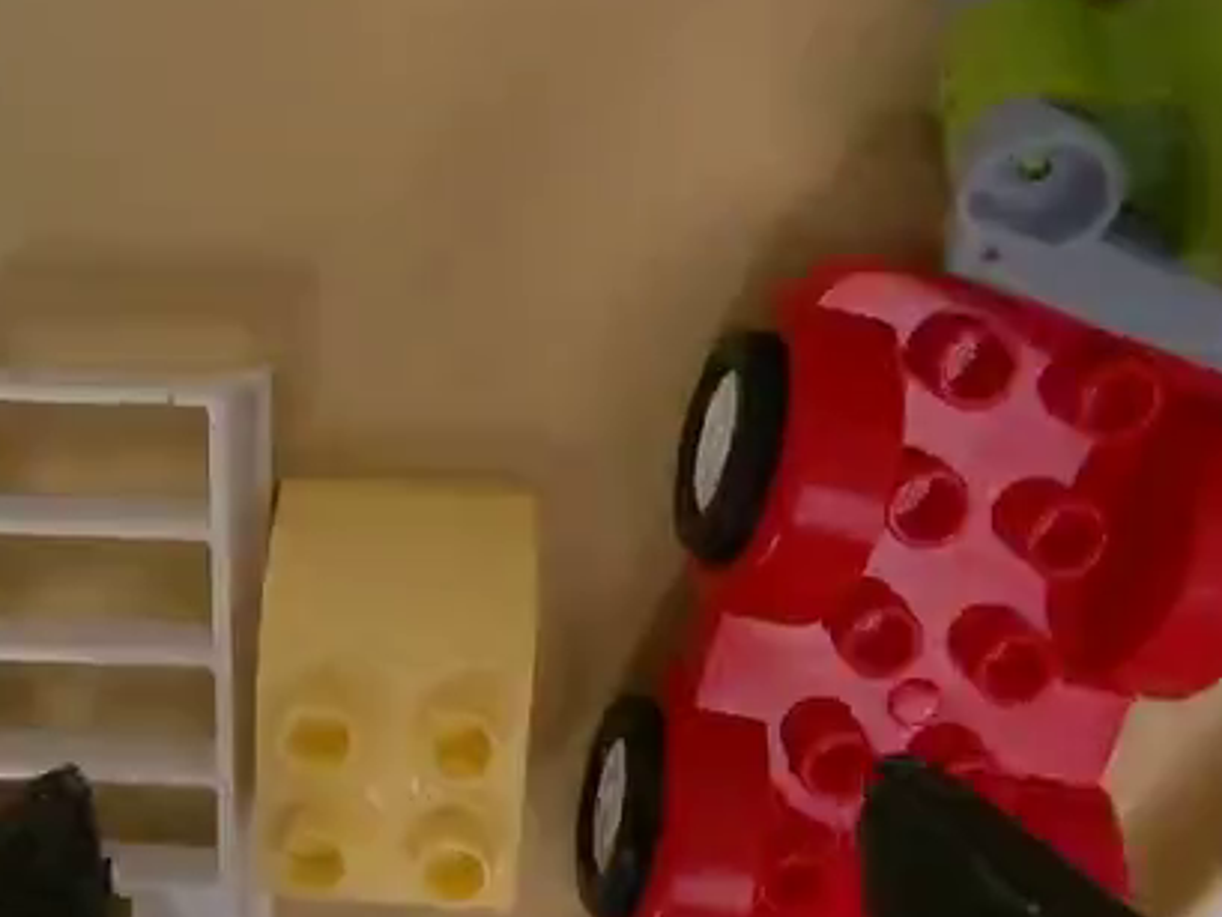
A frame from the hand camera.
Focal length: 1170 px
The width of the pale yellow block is 32 millimeters.
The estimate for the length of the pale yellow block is 51 millimeters.
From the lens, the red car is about 133 millimeters away.
